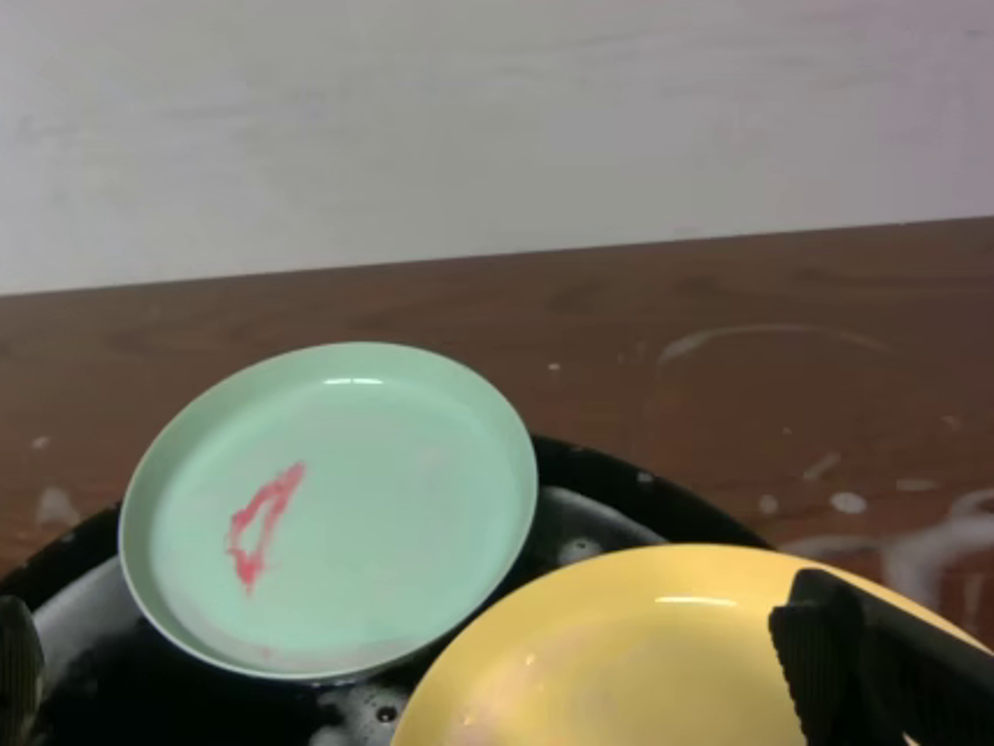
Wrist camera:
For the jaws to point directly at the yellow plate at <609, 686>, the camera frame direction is down.
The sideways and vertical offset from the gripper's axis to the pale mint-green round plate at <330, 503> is 28 mm left and 131 mm down.
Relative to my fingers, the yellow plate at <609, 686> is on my right.
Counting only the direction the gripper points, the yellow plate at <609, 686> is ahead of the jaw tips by 120 mm.
